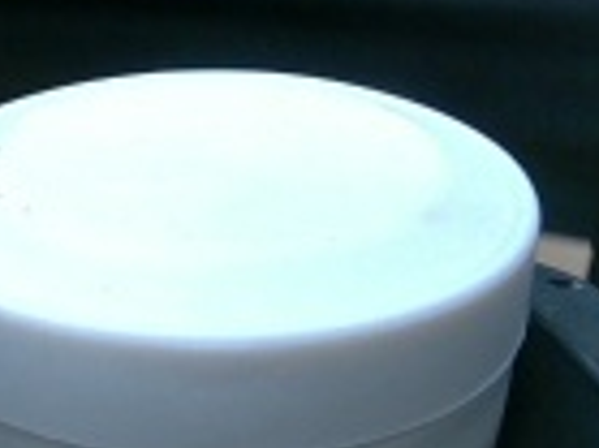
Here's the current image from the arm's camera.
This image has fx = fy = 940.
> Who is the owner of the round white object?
The photograph does not reveal who owns it.
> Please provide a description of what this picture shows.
The picture is a slightly blurry close-up of a round, white, lidded container against a dark background, with a dark object and a small tan patch visible at the right.
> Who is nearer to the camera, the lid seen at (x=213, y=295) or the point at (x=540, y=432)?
the lid seen at (x=213, y=295)
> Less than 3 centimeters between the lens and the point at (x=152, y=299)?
no
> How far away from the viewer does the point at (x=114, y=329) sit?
6.2 centimeters
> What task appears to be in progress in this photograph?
The camera appears to be positioned close to a white container, possibly to handle it, but the exact task is not clear.
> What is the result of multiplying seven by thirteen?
Seven multiplied by thirteen equals ninety-one.
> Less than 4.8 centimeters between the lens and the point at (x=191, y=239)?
no
